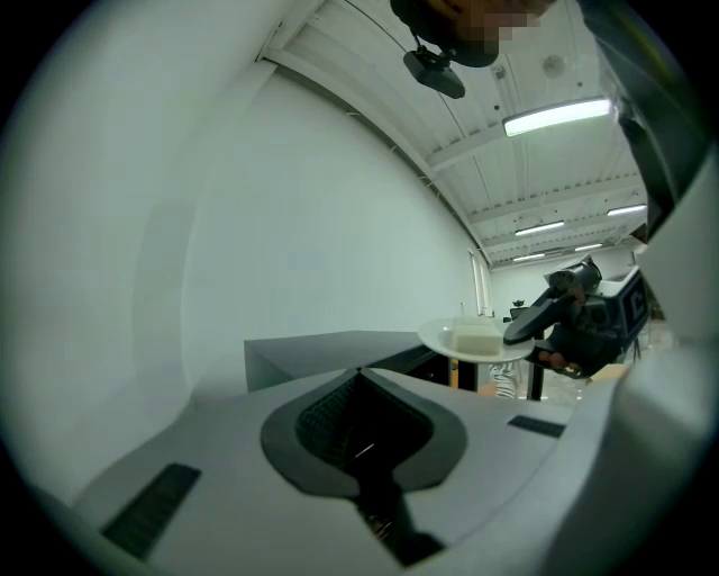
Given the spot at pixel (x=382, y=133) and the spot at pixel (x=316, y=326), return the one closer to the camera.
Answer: In the depth comparison of the spot at pixel (x=382, y=133) and the spot at pixel (x=316, y=326), the closer one is the spot at pixel (x=316, y=326).
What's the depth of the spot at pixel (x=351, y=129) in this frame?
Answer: The picture puts the spot at pixel (x=351, y=129) at a depth of 111.9 cm.
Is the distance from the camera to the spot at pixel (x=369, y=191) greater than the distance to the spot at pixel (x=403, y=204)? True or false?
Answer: false
